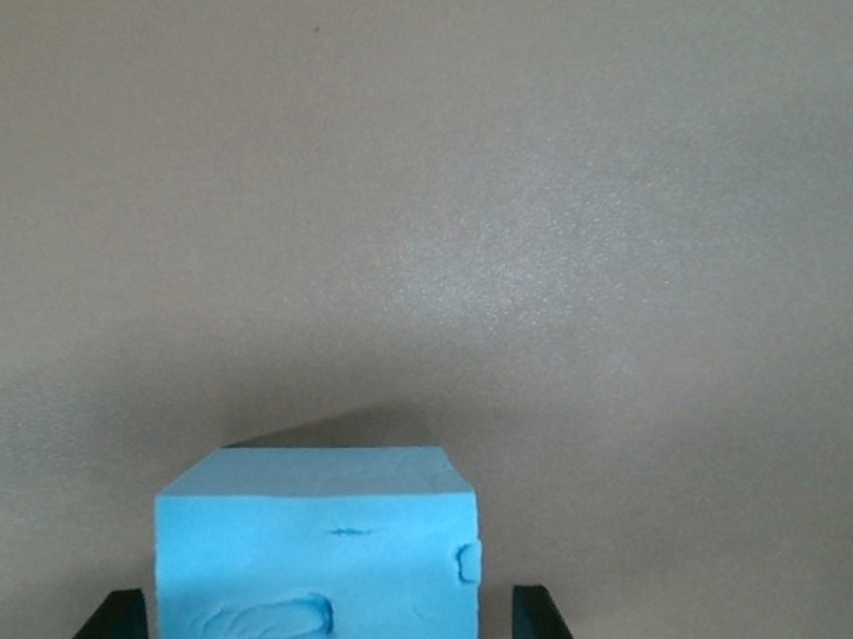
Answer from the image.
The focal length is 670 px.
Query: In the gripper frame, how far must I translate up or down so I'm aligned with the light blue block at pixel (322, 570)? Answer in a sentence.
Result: I'd say 0.027 metres up.
